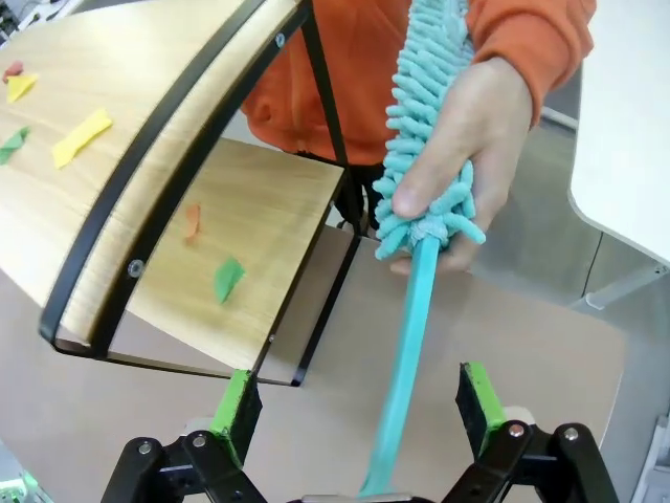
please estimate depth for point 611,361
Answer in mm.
It's 384 mm away.
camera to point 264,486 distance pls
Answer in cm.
Looks like 40.0 cm.
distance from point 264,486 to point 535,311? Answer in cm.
They're about 39.7 cm apart.
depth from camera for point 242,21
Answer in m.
Roughly 0.141 m from the viewpoint.
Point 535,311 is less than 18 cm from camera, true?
no
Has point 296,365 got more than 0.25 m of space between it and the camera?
yes
